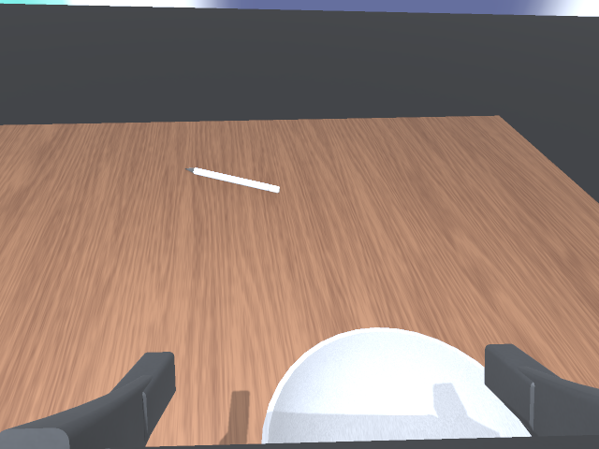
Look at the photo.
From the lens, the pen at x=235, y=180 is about 46.4 cm away.
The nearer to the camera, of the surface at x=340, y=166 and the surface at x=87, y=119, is the surface at x=340, y=166.
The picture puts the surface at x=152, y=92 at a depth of 259.7 cm.
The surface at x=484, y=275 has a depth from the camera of 38.3 cm.
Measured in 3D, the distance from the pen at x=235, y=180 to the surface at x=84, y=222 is 15.2 cm.
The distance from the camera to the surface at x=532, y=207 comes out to 46.8 cm.
